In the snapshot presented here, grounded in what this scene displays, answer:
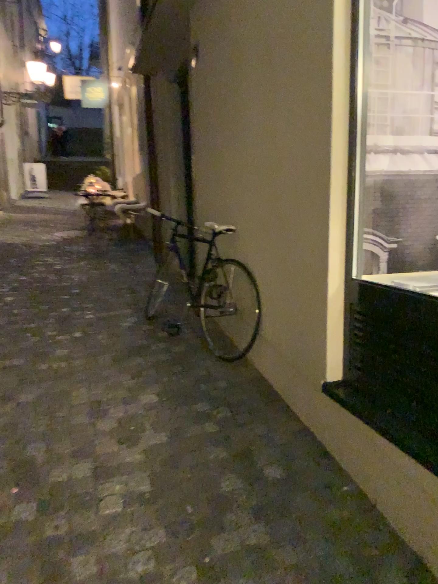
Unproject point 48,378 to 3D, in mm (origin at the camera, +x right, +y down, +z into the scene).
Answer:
(-1033, 565, 2936)

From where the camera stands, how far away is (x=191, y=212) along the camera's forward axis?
4285 mm

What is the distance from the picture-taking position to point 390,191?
208 centimetres

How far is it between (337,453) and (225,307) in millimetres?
1359

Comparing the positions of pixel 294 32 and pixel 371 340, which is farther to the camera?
pixel 294 32

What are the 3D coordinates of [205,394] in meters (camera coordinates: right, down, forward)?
(-0.07, 0.61, 2.72)

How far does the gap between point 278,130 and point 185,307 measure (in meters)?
1.94

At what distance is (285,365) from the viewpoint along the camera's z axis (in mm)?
2488

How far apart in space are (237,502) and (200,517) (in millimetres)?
159

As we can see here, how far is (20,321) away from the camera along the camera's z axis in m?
3.93

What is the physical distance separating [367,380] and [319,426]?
0.40 m

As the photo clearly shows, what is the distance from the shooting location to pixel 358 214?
78.4 inches

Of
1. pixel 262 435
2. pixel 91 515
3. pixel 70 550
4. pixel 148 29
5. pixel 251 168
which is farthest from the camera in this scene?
pixel 148 29

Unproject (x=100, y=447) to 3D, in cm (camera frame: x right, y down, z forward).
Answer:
(-55, 75, 224)

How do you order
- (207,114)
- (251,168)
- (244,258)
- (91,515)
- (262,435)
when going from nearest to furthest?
1. (91,515)
2. (262,435)
3. (251,168)
4. (244,258)
5. (207,114)

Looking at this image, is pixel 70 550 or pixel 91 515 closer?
pixel 70 550

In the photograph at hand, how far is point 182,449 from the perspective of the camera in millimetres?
2209

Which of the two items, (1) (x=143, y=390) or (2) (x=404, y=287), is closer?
(2) (x=404, y=287)

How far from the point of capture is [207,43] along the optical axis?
3.45 metres

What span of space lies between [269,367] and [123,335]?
137cm

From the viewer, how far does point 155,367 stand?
3.09m

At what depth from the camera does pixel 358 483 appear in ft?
6.12

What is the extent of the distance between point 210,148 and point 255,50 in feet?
3.27
